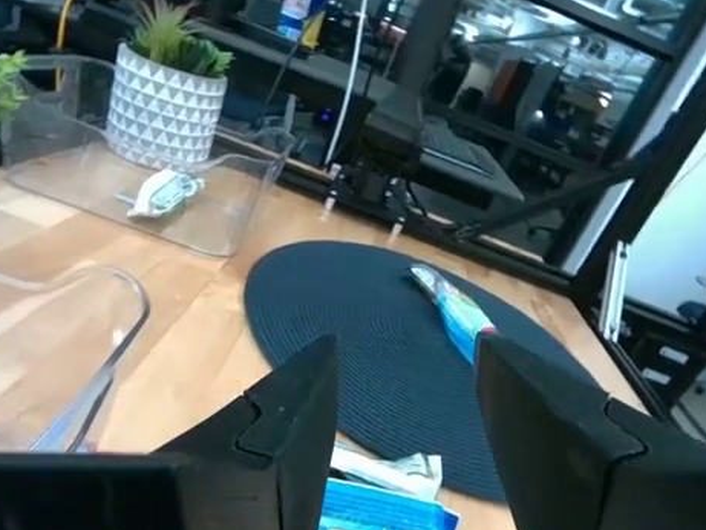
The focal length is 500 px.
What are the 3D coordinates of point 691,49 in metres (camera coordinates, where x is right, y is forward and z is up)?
(2.229, 3.252, 1.418)

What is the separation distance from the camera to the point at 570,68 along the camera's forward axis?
334.0 centimetres

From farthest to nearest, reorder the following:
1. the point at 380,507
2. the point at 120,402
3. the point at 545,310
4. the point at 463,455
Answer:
the point at 545,310, the point at 463,455, the point at 120,402, the point at 380,507

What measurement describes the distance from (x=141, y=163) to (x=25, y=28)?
1.943m

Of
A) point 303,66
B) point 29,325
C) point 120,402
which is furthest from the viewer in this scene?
point 303,66

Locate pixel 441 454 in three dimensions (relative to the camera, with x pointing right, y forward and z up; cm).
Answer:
(6.3, 35.1, -13.4)

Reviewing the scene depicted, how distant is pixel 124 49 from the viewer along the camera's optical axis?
0.584 metres

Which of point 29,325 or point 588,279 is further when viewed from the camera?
point 588,279

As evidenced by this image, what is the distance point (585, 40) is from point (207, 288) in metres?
3.636

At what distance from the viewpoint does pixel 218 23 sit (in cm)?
108.5

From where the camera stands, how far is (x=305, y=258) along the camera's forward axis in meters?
0.556

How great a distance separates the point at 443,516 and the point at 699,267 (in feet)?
11.427

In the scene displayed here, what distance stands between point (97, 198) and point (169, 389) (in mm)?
242

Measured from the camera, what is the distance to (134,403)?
294 millimetres

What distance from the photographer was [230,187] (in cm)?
48.1

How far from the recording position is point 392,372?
41.8 centimetres

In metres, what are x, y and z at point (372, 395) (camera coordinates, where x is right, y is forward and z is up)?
(0.015, 0.380, -0.101)

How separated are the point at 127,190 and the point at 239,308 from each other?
0.534 ft

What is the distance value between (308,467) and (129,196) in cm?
45.4

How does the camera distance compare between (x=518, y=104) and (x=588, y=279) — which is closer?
(x=588, y=279)

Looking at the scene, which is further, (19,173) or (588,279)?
(588,279)

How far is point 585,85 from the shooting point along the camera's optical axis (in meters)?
3.357

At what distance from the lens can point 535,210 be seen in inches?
30.13
